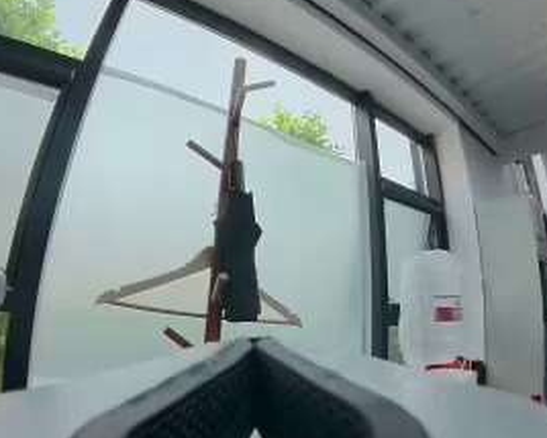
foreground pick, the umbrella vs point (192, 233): The umbrella
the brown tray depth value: Can't see any brown tray
